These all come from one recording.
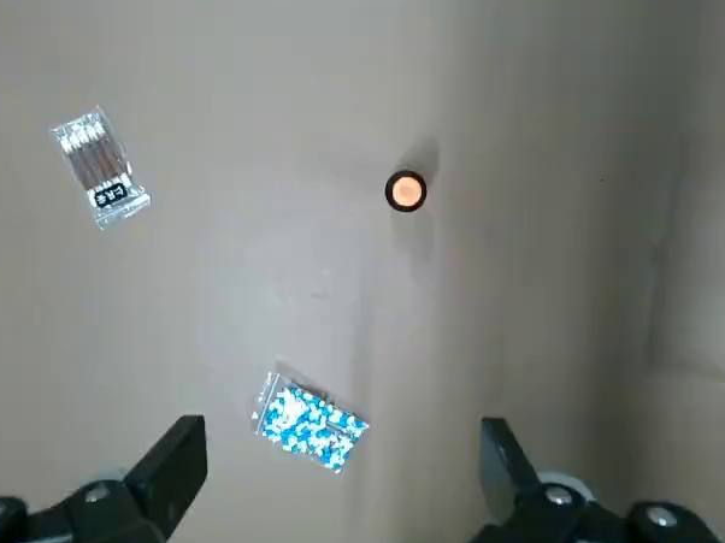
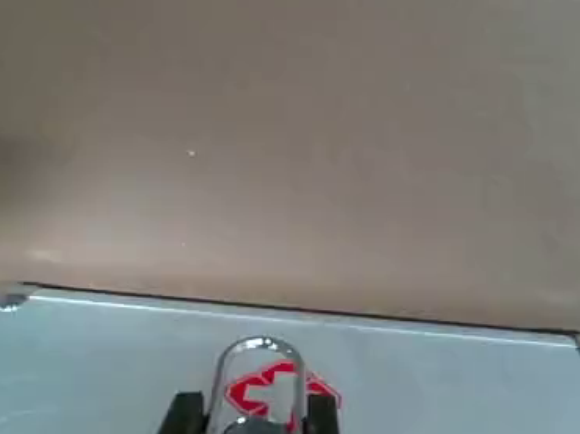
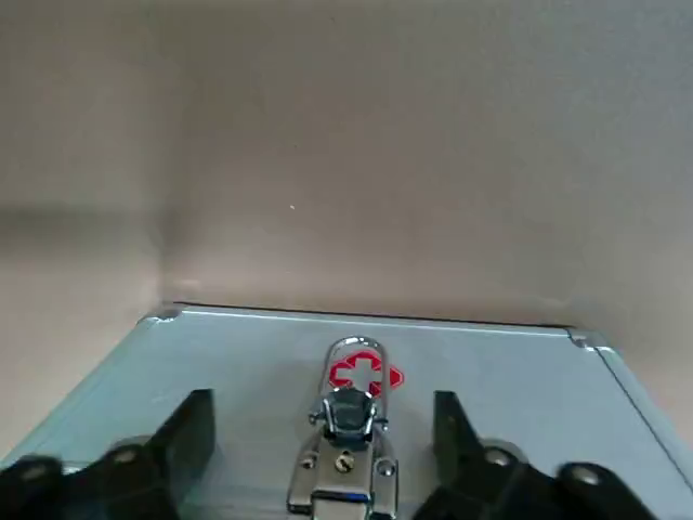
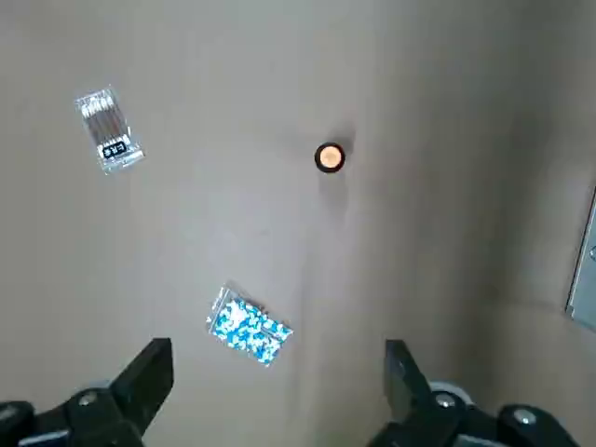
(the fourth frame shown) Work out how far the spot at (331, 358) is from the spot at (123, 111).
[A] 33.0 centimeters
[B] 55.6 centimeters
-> [B]
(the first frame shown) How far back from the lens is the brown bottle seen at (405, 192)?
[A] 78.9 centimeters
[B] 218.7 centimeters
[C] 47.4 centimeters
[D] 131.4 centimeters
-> [C]
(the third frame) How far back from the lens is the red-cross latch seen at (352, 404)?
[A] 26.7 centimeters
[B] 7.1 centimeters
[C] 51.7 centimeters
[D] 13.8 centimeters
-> [D]
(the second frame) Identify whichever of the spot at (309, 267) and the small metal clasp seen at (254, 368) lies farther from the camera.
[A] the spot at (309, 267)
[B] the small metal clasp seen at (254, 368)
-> [A]
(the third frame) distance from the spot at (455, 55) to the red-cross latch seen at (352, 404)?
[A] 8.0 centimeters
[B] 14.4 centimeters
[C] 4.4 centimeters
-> [B]
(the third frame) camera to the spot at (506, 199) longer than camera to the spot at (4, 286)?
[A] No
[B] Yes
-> [A]
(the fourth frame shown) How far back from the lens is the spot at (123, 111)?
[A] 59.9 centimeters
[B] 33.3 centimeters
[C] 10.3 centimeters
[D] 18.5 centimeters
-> [A]
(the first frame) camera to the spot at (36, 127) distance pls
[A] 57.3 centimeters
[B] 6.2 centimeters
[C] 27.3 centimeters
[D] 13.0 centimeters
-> [A]
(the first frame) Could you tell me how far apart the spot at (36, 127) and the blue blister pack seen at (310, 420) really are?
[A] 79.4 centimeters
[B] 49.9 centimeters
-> [B]
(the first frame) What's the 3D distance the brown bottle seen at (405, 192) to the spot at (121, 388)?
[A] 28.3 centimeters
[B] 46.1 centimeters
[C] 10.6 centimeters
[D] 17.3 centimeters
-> [B]
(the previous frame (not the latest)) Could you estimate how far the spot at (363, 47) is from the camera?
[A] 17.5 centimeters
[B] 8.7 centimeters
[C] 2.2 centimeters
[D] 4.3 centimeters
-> [A]
